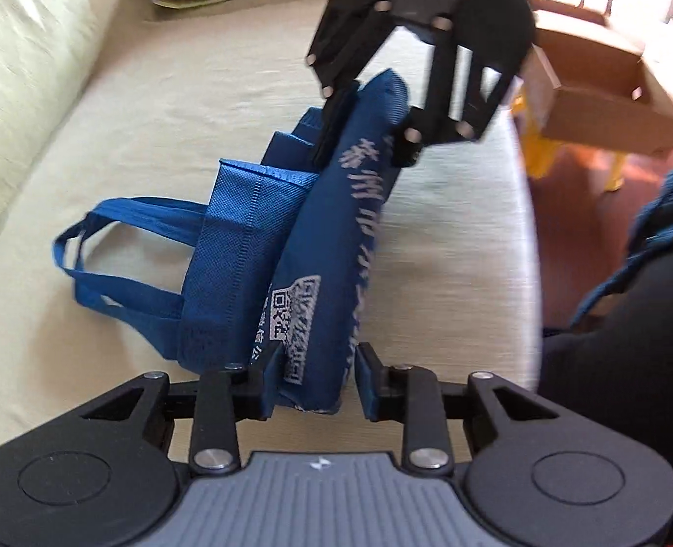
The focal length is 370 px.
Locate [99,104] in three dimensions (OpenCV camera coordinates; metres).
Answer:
(-0.335, -0.239, 0.400)

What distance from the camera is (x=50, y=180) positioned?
0.343 meters

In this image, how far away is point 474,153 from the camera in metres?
0.270

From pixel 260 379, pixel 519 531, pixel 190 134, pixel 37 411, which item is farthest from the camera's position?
pixel 190 134

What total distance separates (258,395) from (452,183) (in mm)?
222

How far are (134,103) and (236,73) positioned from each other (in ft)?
0.468

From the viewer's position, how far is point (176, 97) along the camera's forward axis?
0.361 m

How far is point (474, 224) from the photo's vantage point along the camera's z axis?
0.802 feet

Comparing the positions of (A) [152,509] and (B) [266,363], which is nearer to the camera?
(A) [152,509]

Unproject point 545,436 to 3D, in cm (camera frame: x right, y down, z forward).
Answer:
(4.4, 3.4, 6.2)

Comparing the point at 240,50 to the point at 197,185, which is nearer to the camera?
the point at 197,185

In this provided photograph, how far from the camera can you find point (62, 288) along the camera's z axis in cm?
26.5

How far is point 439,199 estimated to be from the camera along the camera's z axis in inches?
10.02

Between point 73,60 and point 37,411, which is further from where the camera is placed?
point 73,60

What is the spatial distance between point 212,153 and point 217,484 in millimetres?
305

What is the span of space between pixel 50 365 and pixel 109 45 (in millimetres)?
594

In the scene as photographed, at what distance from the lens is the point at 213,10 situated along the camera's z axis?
48.7cm

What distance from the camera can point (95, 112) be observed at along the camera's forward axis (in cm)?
39.2

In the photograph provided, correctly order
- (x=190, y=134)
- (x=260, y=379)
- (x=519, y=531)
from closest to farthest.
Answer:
(x=519, y=531), (x=260, y=379), (x=190, y=134)

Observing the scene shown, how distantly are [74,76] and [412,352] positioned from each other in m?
0.641

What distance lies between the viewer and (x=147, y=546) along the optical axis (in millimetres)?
37

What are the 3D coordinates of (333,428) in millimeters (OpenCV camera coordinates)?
(-2, 89, 198)

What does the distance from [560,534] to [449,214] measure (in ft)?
0.757
